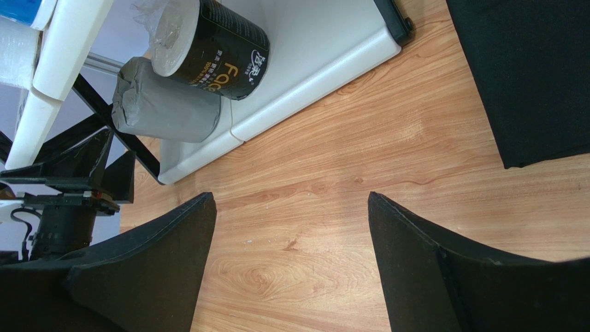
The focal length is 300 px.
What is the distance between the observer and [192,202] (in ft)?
0.417

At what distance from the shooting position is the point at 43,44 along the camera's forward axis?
0.771ft

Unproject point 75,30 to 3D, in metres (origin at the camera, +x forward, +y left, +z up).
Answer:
(0.192, 0.141, 0.088)

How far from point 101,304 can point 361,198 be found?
9.56 inches

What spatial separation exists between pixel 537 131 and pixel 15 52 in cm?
42.5

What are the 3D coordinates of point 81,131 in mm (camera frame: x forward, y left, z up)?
(487, 346, 56)

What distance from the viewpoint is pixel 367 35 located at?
264 mm

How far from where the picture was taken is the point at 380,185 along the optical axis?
269mm

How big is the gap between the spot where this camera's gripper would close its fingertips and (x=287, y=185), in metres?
0.202

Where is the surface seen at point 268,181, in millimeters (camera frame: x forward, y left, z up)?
(376, 29, -21)

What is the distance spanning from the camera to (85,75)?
0.808m

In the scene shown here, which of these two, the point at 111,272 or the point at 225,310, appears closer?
the point at 111,272

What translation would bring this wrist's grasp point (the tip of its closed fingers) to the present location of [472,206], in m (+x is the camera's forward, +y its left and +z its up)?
(0.067, -0.134, -0.013)

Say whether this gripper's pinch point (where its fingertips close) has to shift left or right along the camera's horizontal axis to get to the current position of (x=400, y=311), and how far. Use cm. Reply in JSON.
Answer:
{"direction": "right", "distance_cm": 3.9}

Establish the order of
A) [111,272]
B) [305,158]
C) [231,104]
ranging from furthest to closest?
[231,104]
[305,158]
[111,272]

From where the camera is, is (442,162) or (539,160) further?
(442,162)

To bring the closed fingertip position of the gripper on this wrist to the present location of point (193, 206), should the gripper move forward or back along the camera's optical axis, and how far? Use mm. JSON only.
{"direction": "back", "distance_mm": 29}

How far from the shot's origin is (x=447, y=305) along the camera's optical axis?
71 mm

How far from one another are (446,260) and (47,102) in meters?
0.318

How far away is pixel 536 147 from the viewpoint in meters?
0.186

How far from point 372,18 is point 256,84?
15.9 centimetres

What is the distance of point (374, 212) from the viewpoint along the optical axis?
5.30 inches

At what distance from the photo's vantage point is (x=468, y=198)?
21.9 cm

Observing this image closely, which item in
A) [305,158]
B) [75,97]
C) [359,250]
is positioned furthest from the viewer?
[75,97]

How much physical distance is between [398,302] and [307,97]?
0.818 feet

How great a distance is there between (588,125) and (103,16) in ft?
0.985

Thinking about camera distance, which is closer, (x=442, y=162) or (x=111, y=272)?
(x=111, y=272)
